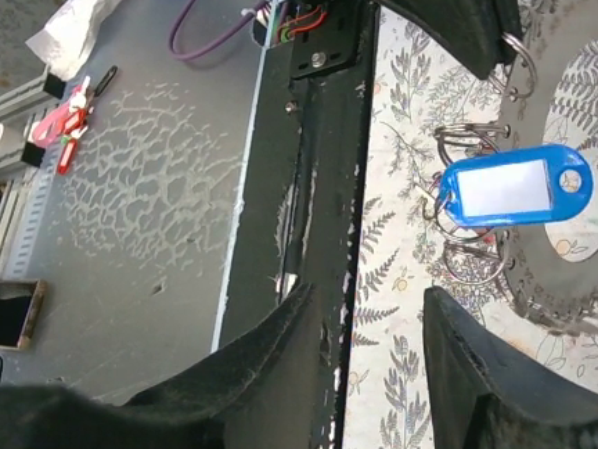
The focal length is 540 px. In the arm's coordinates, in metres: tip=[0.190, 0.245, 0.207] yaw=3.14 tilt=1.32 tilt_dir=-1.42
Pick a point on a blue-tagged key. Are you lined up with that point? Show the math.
Blue-tagged key: pixel (532, 185)
Spot straight below the gripper: (547, 384)
Offset right in the picture ≈ 0.044 m (measured parallel to the ground, though from here the point appears left of the landing spot)
Offset up in the picture ≈ 0.030 m
Picture right, in the arm's axes = (cos(yaw), sin(yaw)) = (cos(3.14), sin(3.14)) = (-1.000, 0.002)
Picture up, in the arm's axes = (-sin(yaw), cos(yaw)) = (-0.002, -1.000)
Move = offset right × picture right + offset up × picture up = 0.044 × (-1.000, 0.002) + 0.030 × (-0.002, -1.000) = (-0.044, -0.030) m
New position = tip + move = (0.190, 0.245) + (-0.044, -0.030) = (0.146, 0.215) m
Length of the move = √((-0.044)² + (-0.030)²) = 0.053 m
Lined up (within 0.02 m)? 0.053 ≥ 0.02, so no
